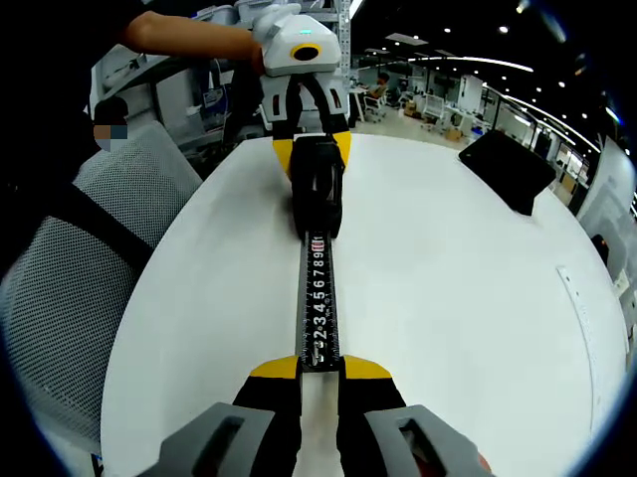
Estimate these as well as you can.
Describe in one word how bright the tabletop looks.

Bright

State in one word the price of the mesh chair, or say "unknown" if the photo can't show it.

Unknown

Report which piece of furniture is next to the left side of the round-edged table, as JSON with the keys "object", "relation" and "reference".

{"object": "grey mesh chair", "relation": "next to", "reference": "white table"}

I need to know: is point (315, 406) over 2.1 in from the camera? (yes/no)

Yes

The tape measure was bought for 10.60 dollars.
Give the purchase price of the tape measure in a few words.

10.60 dollars

